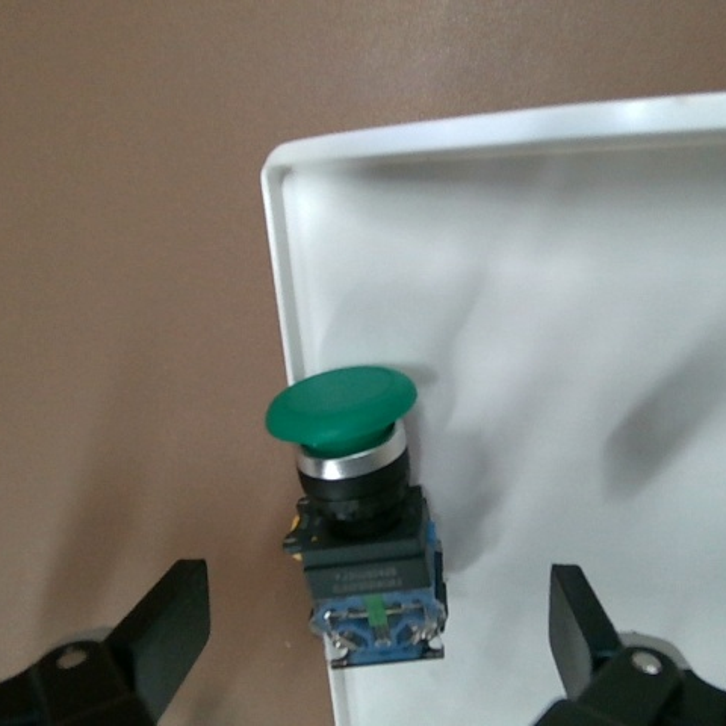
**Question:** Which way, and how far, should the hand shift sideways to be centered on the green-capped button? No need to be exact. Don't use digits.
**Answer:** left thirteen millimetres

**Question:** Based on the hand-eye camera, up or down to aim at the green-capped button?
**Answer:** up

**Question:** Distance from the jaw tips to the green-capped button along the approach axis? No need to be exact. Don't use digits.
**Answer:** seven millimetres

